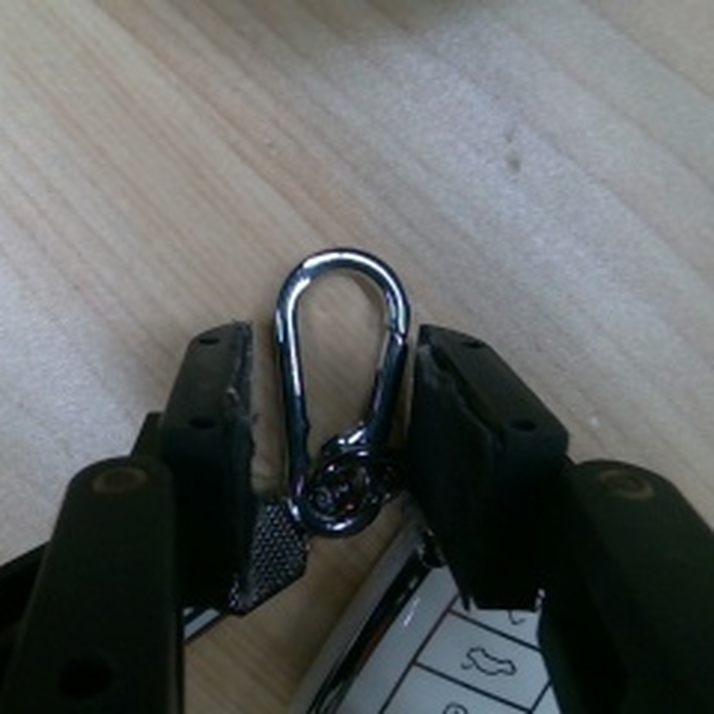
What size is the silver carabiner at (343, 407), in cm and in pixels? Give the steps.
Physical span ≈ 4.4 cm
Opposite edges: (343, 251), (343, 534)
Span in pixels = 534 − 251 = 283 px
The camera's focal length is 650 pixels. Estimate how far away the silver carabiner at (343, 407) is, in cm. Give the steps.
Depth = focal length × physical span ÷ span in pixels = 650 × 4.4 ÷ 283 = 10.1 cm
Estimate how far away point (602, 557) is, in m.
0.060
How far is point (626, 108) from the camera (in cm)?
10.6
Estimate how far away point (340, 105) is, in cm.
10.3
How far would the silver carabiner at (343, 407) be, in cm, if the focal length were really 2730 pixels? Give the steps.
Depth = focal length × physical span ÷ span in pixels = 2730 × 4.4 ÷ 283 = 42.4 cm
